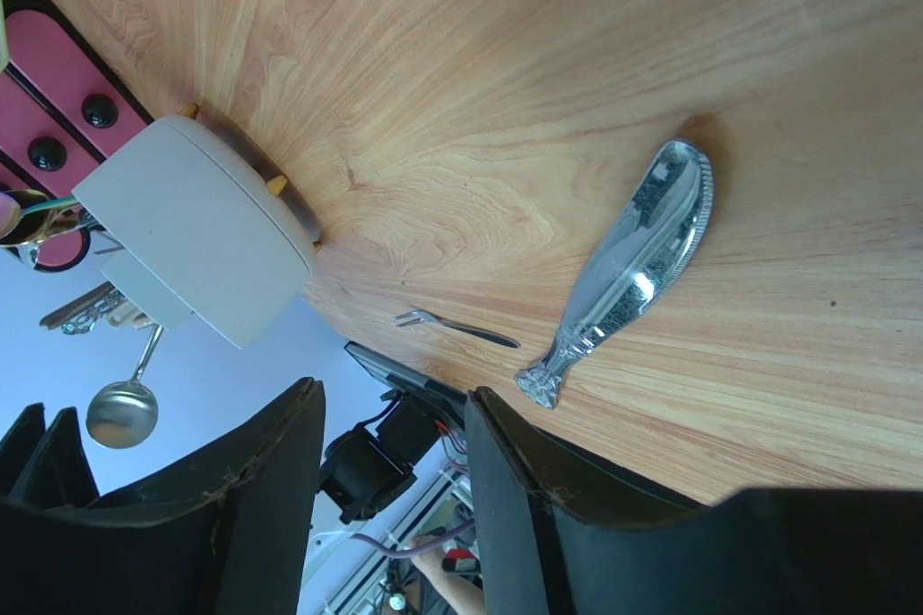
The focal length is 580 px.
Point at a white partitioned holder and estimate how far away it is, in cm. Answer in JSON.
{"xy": [182, 201], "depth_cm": 32.4}
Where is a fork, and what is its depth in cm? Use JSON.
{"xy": [416, 317], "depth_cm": 37.6}
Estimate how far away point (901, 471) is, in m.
0.136
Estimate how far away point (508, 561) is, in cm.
9.1
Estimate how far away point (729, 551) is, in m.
0.036
